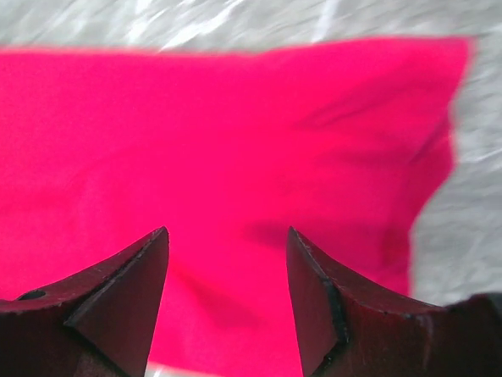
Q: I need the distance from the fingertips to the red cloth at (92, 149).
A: 11.8 centimeters
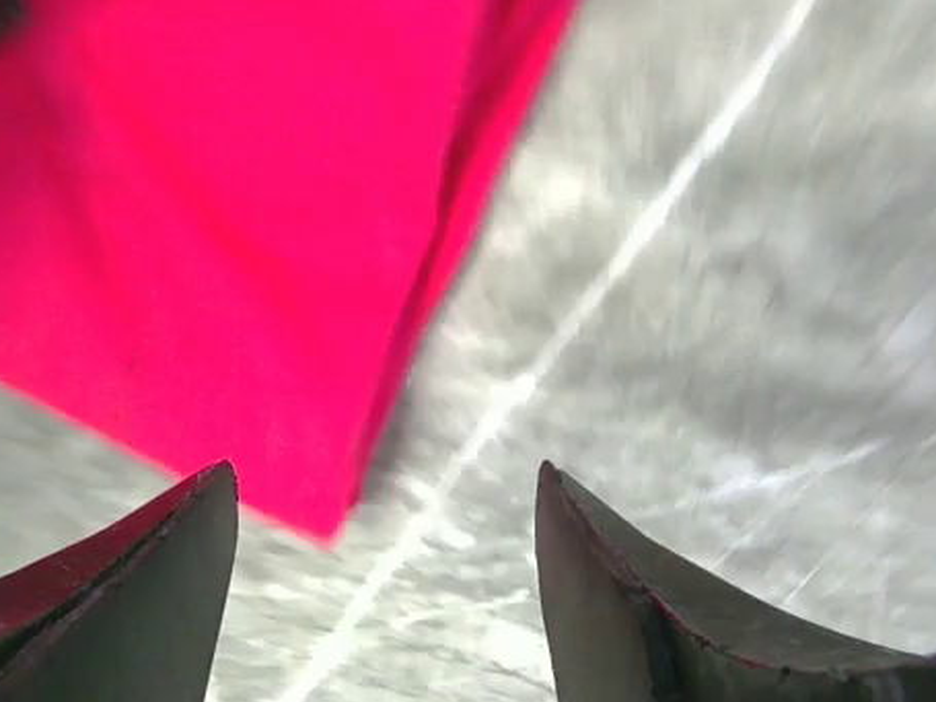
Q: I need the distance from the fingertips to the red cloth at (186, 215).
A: 11.9 centimeters
